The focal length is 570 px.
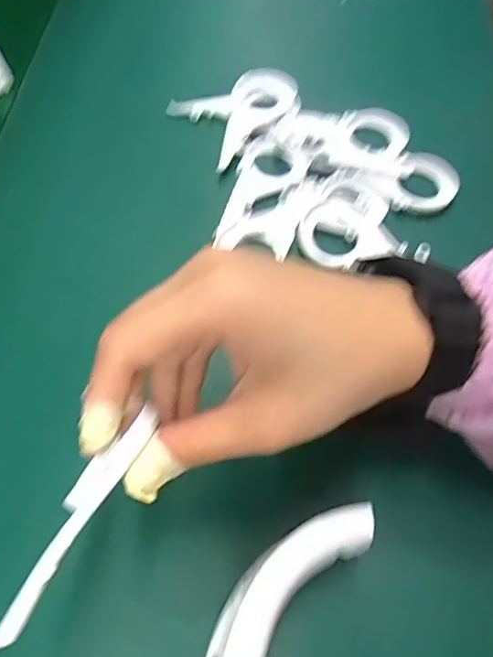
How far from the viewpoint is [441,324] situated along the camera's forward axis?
8.85 inches

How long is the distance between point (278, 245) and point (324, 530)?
17.9cm

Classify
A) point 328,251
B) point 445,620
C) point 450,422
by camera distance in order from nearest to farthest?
point 450,422 < point 445,620 < point 328,251

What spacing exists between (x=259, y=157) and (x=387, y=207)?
3.77 inches

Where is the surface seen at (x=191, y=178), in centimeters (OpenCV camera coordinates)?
(-3.9, -10.5, 39.4)

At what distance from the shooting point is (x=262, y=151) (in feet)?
1.343

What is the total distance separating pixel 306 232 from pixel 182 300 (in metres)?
0.184

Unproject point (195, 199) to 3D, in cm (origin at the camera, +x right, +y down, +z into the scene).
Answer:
(-3.5, -8.8, 38.3)

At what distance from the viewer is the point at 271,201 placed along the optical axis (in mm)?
384

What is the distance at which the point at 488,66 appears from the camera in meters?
0.610

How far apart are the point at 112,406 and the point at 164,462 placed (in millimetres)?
30

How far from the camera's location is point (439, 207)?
38.2cm

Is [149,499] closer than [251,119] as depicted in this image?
Yes

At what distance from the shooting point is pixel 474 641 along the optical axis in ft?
0.960

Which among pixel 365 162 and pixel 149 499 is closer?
pixel 149 499

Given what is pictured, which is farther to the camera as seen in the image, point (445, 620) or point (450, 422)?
point (445, 620)

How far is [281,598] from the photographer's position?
23.4cm

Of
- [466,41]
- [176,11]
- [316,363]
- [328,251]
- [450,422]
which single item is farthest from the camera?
[176,11]

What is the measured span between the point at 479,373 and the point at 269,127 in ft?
0.839

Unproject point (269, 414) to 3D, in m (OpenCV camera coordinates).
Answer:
(0.008, 0.031, 0.211)

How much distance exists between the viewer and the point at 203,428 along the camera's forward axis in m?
0.215

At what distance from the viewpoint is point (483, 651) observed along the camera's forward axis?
11.46 inches
